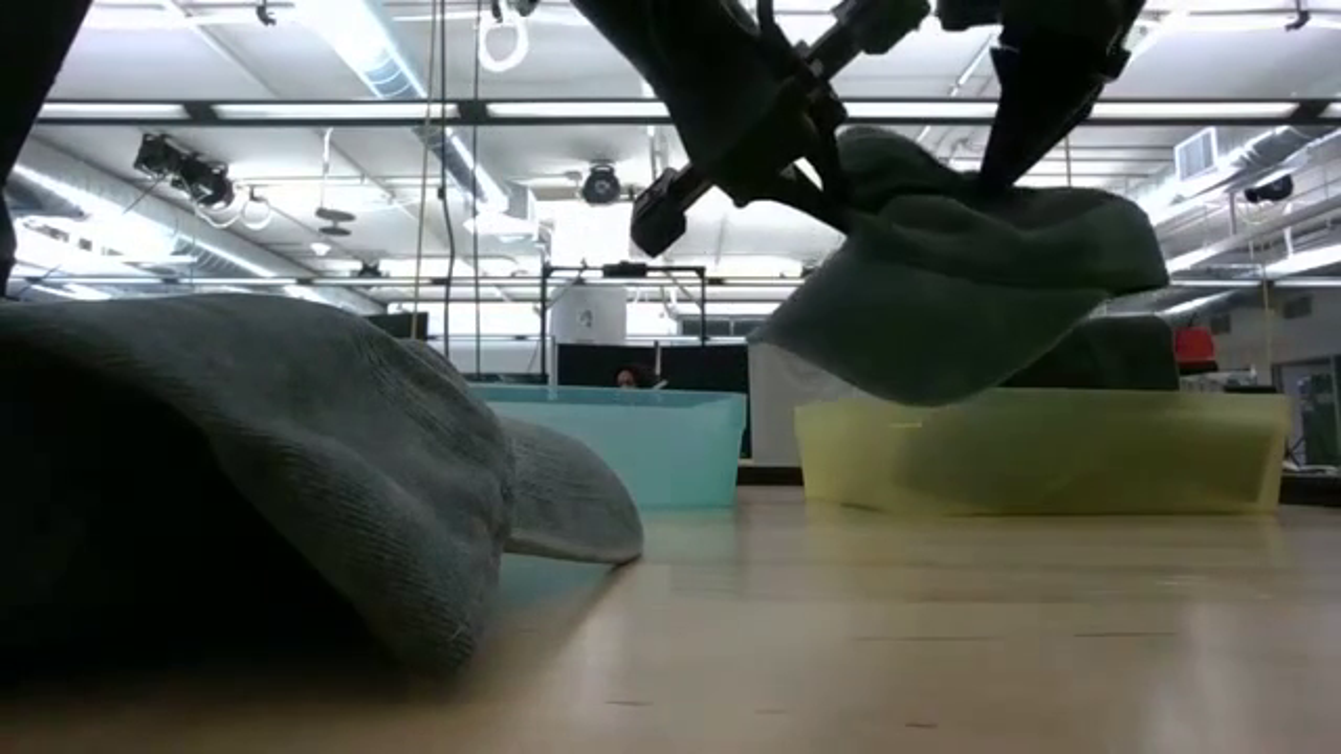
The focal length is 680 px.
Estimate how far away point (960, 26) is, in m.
0.447
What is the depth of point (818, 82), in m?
0.282
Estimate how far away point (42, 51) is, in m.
0.379
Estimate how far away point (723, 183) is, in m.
0.302
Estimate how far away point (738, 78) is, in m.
0.294
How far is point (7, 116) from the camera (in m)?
0.377
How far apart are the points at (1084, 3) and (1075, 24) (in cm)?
0.9
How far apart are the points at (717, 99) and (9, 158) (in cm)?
40.4
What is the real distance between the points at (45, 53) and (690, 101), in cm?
36.8
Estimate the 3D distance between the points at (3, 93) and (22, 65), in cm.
1.8
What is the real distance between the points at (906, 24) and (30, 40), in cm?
46.0
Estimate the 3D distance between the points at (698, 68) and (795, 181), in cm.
8.3
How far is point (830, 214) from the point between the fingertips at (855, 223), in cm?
2.1
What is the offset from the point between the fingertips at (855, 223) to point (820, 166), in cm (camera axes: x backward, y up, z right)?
3.4, 2.2, -2.8
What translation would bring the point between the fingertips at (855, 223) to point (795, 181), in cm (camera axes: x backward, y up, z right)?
2.8, 1.6, -4.0
